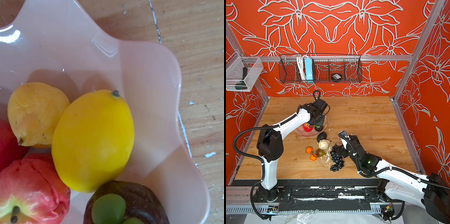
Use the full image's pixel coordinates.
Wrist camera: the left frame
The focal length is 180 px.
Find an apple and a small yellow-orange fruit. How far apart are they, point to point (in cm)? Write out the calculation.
Apple: pixel (23, 202), depth: about 13.1 cm
Small yellow-orange fruit: pixel (37, 113), depth: about 14.3 cm
Gap in the image plane: about 6.3 cm
Depth gap = 14.3 - 13.1 = 1.2 cm
Distance = sqrt(gap in the image plane^2 + depth gap^2) = sqrt(6.3^2 + 1.2^2) = 6.4 cm
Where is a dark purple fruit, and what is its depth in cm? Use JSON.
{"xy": [153, 219], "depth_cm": 10.2}
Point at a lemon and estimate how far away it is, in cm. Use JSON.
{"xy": [93, 141], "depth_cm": 12.1}
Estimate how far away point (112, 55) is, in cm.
14.1
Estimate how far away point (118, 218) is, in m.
0.09
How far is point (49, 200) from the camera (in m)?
0.14
